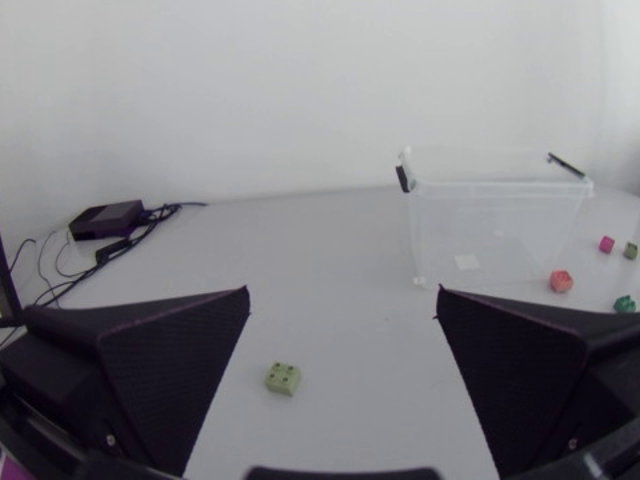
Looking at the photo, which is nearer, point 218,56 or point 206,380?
point 206,380

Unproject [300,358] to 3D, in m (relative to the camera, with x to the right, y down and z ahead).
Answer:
(-0.026, 0.147, 0.357)

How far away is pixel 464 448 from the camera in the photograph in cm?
22.1

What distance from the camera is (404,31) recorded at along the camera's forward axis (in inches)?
22.31

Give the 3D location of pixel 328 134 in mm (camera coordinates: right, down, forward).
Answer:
(19, -260, 711)

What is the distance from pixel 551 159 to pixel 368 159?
17.77 inches

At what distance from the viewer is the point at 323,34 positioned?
57.8cm

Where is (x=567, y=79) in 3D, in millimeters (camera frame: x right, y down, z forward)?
(741, -473, 583)

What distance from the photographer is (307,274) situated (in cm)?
50.2

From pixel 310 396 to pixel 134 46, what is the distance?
0.869 metres

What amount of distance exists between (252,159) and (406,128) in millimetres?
399

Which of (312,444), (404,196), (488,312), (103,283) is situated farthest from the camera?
(404,196)

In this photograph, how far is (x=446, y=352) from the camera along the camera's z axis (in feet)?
1.085

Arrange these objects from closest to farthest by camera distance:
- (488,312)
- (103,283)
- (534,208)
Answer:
(488,312) → (534,208) → (103,283)

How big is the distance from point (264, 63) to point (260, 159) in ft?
0.802

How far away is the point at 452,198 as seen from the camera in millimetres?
325

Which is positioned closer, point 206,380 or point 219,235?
point 206,380

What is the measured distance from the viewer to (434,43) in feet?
1.896

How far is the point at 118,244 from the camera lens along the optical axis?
62.8 cm

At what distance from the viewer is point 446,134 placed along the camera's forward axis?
0.704m

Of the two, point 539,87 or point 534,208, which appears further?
point 539,87

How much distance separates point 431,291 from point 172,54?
2.562ft

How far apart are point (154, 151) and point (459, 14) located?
0.882m
